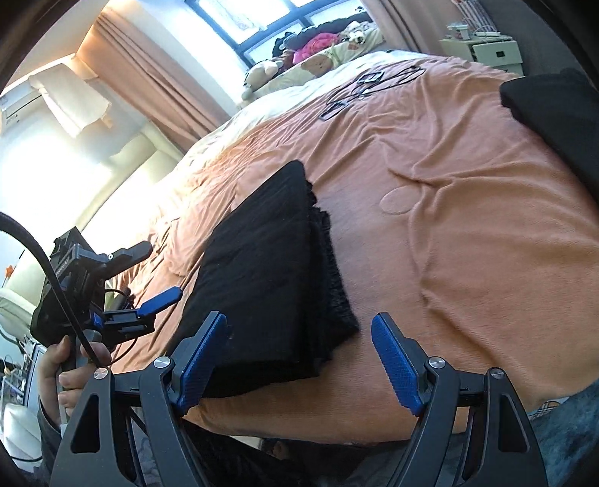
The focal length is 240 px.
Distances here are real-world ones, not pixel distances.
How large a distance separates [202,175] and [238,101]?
98.1 cm

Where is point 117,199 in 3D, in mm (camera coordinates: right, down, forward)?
(-1240, -317, 1290)

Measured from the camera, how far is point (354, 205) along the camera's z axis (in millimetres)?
327

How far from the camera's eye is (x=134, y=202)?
141.0cm

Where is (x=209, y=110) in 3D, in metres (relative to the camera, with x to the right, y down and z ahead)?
(-0.699, -1.052, 1.602)

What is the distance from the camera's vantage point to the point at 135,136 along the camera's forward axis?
59.58 inches

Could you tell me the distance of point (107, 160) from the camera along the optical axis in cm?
127.3

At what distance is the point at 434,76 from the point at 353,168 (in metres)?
0.36

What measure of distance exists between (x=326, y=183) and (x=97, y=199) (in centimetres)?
159.0

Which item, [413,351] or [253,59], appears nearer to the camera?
[413,351]

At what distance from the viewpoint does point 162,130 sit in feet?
5.61

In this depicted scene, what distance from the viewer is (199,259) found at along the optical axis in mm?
490

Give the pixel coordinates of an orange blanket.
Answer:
[472, 232]

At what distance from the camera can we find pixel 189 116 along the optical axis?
5.231ft

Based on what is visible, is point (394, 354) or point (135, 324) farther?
point (135, 324)

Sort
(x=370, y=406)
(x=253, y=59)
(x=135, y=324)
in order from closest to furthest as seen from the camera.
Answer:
(x=370, y=406) < (x=135, y=324) < (x=253, y=59)

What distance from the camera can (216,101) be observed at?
160.1cm

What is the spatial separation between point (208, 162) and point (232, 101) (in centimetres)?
85.6
